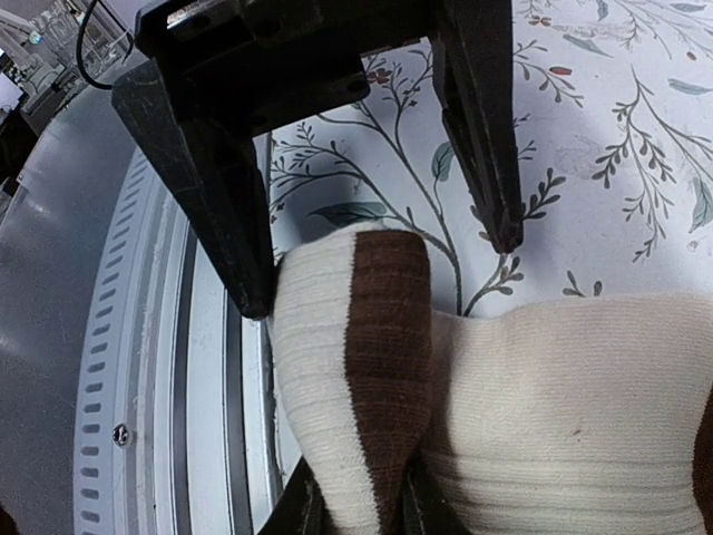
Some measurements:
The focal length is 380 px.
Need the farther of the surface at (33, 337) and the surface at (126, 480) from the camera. surface at (33, 337)
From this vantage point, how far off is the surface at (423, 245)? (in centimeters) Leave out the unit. 9.8
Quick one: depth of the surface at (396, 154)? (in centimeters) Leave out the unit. 15.8
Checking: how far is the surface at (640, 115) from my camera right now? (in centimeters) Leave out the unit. 12.4
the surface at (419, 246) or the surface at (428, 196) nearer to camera surface at (419, 246)
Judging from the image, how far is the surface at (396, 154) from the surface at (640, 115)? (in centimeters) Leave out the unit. 11.2
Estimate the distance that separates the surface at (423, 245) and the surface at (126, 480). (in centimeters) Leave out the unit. 15.7
